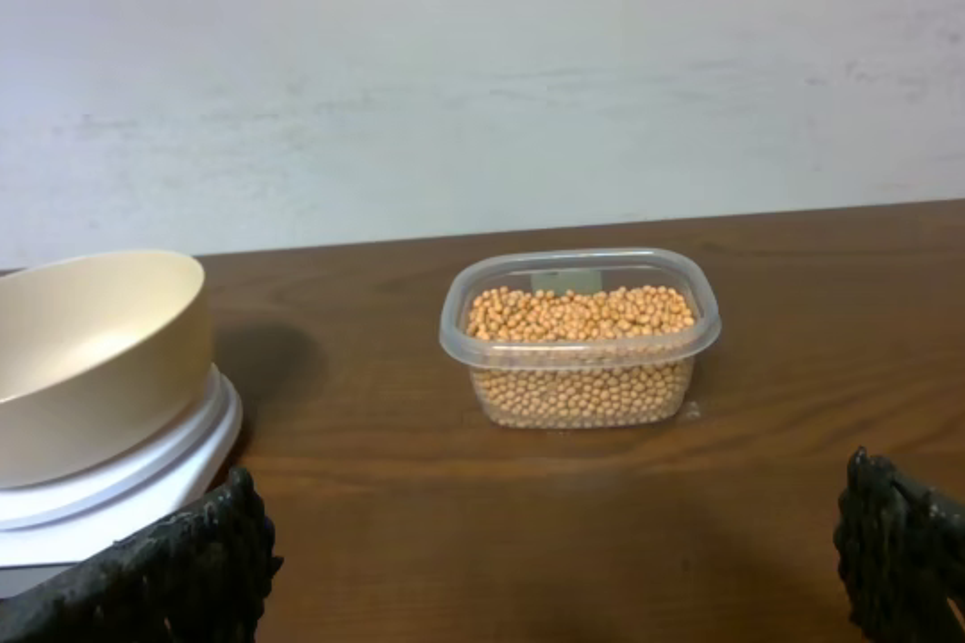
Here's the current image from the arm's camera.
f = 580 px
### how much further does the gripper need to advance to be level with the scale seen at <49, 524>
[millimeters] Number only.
145

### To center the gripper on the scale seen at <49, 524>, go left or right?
left

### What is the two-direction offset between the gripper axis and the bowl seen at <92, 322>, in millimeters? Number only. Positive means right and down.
(-295, 87)

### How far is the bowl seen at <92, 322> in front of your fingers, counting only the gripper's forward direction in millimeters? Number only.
266

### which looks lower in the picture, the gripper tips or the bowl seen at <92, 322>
the gripper tips

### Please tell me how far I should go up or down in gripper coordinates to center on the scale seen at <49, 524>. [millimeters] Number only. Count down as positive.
142

